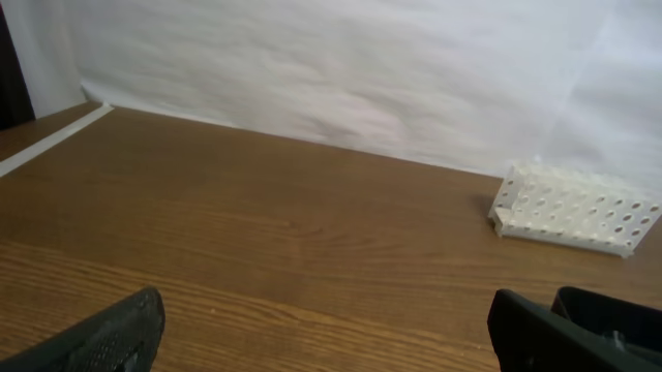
| the white perforated rack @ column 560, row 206 side relative to gripper (left/right) | right |
| the white perforated rack depth (inches) | 16.8 |
